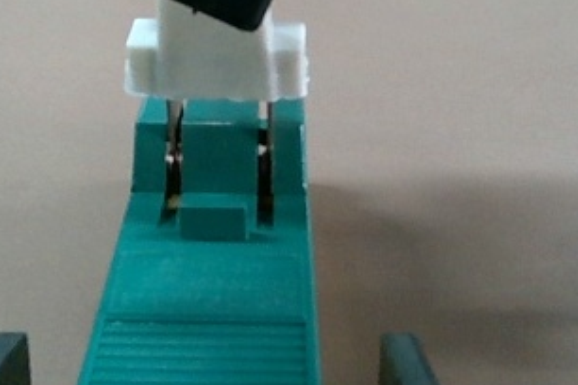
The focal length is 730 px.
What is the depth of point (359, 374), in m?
0.168
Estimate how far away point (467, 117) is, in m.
0.276
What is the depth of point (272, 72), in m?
0.169
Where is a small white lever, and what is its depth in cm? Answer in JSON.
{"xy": [214, 59], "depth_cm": 16.7}
